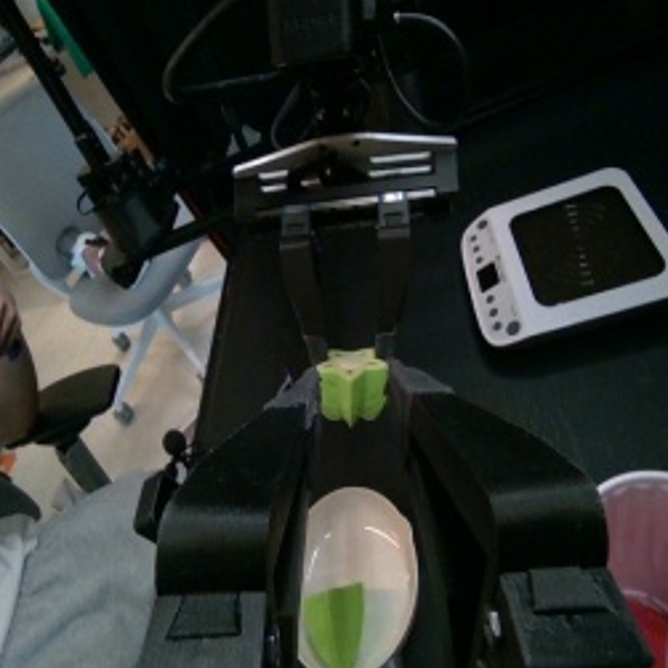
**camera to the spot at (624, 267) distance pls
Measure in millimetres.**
approx. 433 mm

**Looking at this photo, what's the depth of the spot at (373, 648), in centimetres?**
approx. 34.2 cm

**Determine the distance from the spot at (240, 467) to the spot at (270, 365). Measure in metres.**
approx. 0.502 m

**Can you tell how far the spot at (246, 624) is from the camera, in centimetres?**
approx. 6.8 cm

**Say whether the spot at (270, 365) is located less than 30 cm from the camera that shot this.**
nope

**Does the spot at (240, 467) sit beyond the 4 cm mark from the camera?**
yep

